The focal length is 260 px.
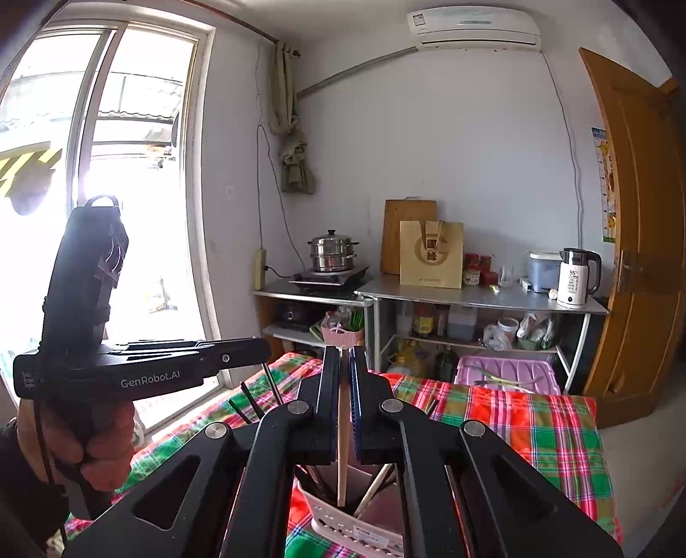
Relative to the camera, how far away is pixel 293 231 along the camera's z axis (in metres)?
1.753

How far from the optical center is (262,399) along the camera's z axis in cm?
51.5

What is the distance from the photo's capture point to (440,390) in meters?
0.505

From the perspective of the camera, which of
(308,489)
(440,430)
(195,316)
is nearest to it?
(440,430)

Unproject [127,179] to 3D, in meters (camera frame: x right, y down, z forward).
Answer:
(-2.418, -1.228, 2.062)

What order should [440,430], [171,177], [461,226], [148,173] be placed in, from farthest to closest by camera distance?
[171,177], [148,173], [461,226], [440,430]

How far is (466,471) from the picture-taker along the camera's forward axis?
2.10 inches

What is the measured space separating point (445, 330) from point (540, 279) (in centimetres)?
61.3

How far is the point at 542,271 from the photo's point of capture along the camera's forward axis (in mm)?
1009

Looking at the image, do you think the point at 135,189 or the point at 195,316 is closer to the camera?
the point at 195,316

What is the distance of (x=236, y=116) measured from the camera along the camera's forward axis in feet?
3.932

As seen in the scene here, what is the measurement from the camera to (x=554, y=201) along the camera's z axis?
1048 millimetres

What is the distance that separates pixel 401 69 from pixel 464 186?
2.878 feet

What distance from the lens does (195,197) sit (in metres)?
1.167

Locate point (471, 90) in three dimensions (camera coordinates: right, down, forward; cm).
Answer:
(77.0, -116.6, 108.5)

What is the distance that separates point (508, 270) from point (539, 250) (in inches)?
9.49

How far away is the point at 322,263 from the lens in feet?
4.724

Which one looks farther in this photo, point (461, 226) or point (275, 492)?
point (461, 226)

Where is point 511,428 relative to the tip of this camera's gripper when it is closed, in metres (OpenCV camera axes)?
(0.310, 0.219, 0.226)

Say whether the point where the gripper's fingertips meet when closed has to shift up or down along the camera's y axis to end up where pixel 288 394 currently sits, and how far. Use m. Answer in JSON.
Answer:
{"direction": "down", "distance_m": 0.195}

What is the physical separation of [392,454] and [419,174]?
1572mm

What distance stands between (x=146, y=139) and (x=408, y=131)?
284.5cm

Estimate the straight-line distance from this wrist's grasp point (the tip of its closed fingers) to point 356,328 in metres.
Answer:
1.184

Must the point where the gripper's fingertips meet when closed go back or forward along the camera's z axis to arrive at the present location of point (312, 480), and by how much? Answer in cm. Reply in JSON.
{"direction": "forward", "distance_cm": 9.0}

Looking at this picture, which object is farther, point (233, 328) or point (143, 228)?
point (143, 228)

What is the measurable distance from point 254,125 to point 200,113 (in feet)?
1.206

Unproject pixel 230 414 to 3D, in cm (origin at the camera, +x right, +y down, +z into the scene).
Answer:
(-22.4, 25.5, 45.7)
